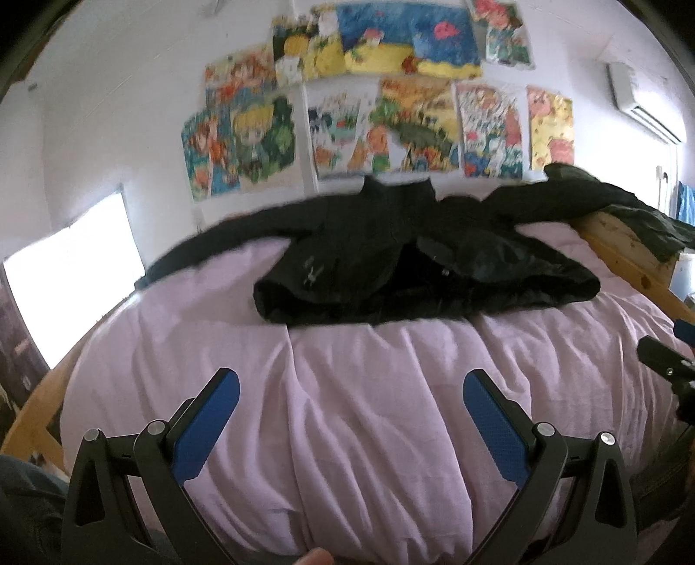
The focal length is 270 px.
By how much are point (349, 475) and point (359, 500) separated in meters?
0.02

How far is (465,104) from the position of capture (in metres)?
0.75

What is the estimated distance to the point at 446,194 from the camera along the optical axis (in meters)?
0.94

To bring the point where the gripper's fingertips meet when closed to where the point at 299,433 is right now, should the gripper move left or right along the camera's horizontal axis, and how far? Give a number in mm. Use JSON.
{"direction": "left", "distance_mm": 36}

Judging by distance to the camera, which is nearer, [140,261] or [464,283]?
[464,283]

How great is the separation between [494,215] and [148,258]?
149.8 cm

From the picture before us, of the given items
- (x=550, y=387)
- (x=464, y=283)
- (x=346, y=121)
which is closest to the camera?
(x=550, y=387)

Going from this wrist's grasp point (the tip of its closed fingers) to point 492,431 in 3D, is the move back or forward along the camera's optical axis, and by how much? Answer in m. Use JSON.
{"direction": "back", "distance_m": 0.055}

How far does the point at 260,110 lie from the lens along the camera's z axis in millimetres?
776

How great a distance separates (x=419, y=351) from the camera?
244 mm

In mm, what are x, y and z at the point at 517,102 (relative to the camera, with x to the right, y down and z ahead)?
(691, -774, 706)

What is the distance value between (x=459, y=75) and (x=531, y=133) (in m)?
0.39

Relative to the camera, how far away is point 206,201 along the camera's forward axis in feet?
3.12

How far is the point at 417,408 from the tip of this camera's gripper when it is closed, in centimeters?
10.0

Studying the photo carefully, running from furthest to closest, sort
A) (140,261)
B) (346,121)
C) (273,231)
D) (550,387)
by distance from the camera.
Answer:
(140,261), (346,121), (273,231), (550,387)

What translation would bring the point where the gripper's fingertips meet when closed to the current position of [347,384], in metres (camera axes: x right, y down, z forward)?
(0.000, 0.041, 0.083)

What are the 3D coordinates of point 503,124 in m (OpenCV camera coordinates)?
(0.615, -0.667, 0.767)

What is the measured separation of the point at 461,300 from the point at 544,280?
0.389 feet

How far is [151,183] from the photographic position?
35.07 inches

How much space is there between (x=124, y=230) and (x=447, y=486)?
1562 mm

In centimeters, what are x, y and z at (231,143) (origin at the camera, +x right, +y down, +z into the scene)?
(-44.5, -57.2, 83.6)

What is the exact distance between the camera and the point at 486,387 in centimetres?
8.8

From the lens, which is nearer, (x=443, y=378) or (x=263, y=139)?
(x=443, y=378)

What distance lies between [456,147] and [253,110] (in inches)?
30.52

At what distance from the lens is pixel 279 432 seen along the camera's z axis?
18.3 centimetres

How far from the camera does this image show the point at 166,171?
2.857 feet

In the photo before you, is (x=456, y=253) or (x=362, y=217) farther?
(x=362, y=217)
